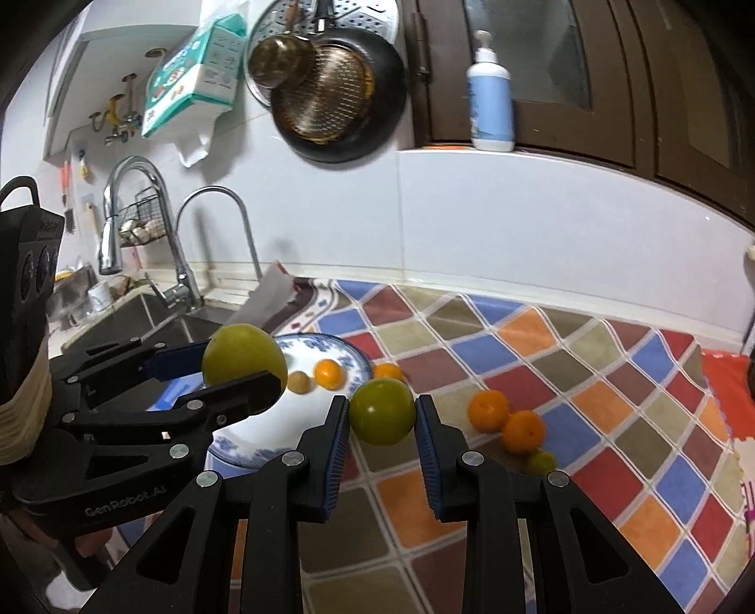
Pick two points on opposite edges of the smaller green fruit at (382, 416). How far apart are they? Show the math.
True size ≈ 2.8 cm
Edges: (382, 378), (382, 445)
Apparent size = 445 - 378 = 67 px
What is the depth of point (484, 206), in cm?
35.9
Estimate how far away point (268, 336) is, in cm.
15.7
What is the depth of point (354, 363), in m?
0.348
